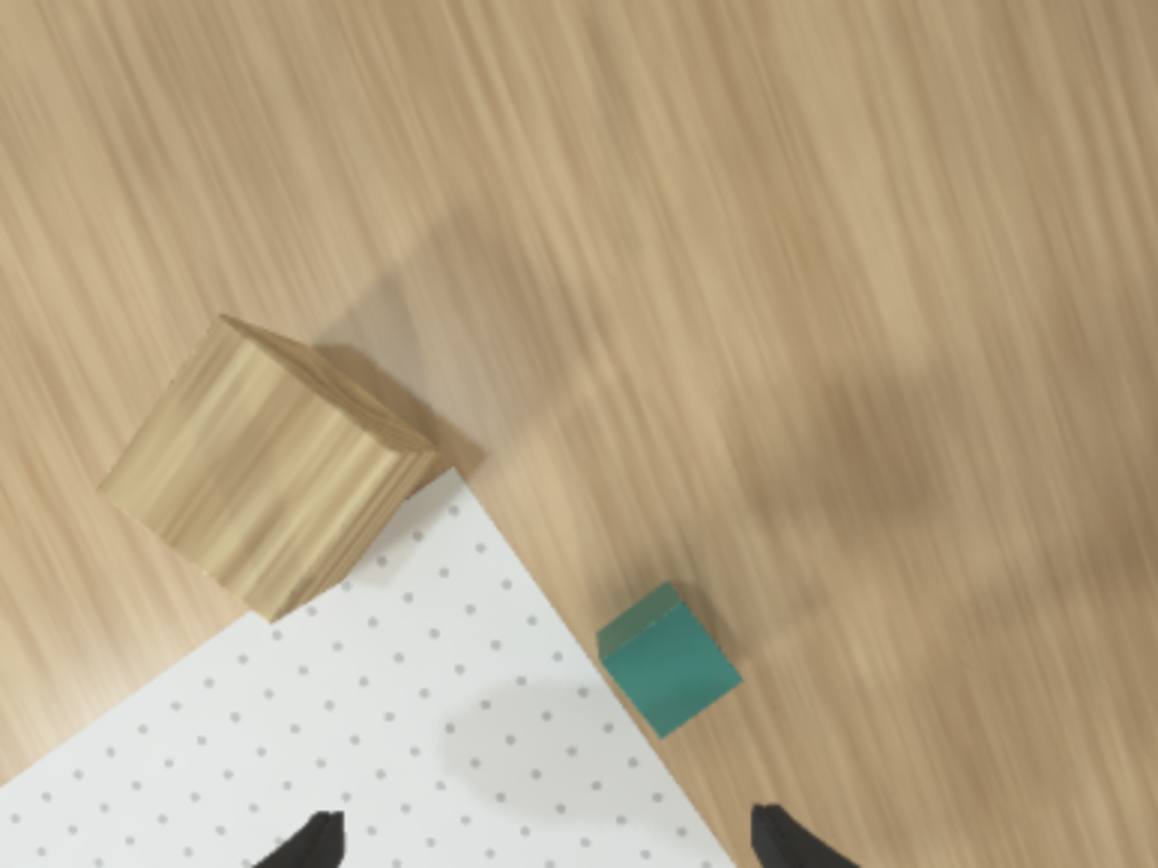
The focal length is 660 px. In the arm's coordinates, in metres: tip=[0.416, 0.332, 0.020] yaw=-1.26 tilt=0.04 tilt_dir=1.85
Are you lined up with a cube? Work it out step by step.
Cube: pixel (665, 659)
Going straight down, the gripper lands at: (554, 714)
Gap right in the picture ≈ 0.034 m
Gap up in the picture ≈ 0.031 m
Picture right, in the arm's axes = (cos(yaw), sin(yaw)) = (cos(-1.26), sin(-1.26)) = (0.306, -0.952)
Picture up, in the arm's axes = (-sin(yaw), cos(yaw)) = (0.952, 0.306)
Move = gap right × picture right + gap up × picture up = 0.034 × (0.306, -0.952) + 0.031 × (0.952, 0.306) = (0.040, -0.023) m
Target = tip + move = (0.416, 0.332) + (0.040, -0.023) = (0.456, 0.309) m
Length of the move = √(0.040² + (-0.023)²) = 0.046 m
Lined up (within 0.02 m)? 0.046 ≥ 0.02, so no
